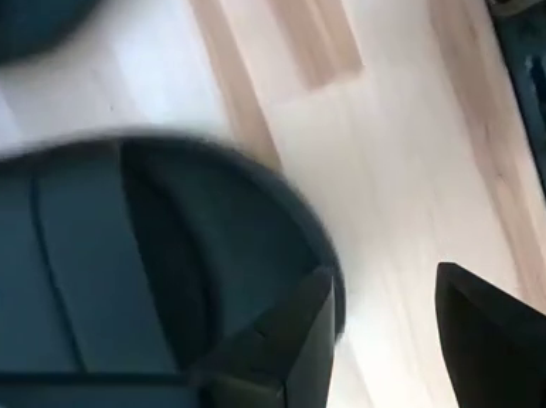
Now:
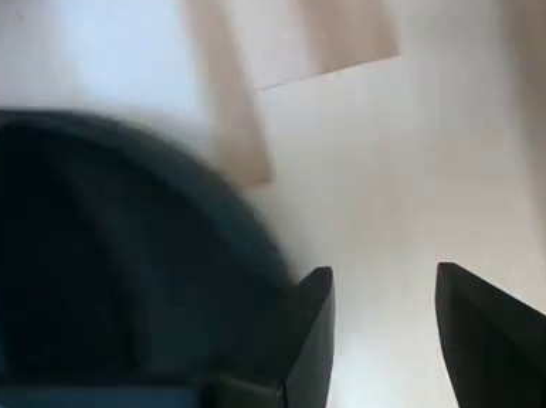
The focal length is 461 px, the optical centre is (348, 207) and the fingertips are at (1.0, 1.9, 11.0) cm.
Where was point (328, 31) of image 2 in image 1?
[311, 61]
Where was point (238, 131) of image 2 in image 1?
[259, 137]
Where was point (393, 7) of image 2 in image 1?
[355, 38]
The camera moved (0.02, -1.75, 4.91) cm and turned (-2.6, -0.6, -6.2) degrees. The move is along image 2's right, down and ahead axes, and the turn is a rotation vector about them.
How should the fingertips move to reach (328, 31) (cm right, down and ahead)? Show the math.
Same point in image 1: (311, 61)
Lens distortion: small
With the camera's turn undone = (311, 61) rotated by (2.6, 0.6, 6.2) degrees = (333, 35)
Disparity in x = 333 − 328 = 5 px, too small to triangulate
Depth by eye ≈ 12.9 cm
Right of the camera = (x − centre x) × depth / focal length = (328 − 348) × 12.9 / 461 = -0.6 cm
Down from the camera = (y − centre y) × depth / focal length = (31 − 207) × 12.9 / 461 = -4.9 cm
From the fingertips = (right, down, depth) − fingertips = (-0.6, -4.9, 12.9) − (1.0, 1.9, 11.0) = (-1.6, -6.8, 1.9) cm
Between the fingers? no
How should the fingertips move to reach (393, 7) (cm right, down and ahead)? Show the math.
Same point in image 1: (355, 38)
Lens distortion: small, but the point shifts too little to triangulate reliably
Depth by eye ≈ 12.9 cm
Right of the camera = (x − centre x) × depth / focal length = (393 − 348) × 12.9 / 461 = 1.3 cm
Down from the camera = (y − centre y) × depth / focal length = (7 − 207) × 12.9 / 461 = -5.6 cm
From the fingertips = (right, down, depth) − fingertips = (1.3, -5.6, 12.9) − (1.0, 1.9, 11.0) = (0.3, -7.5, 1.9) cm
Between the fingers? no
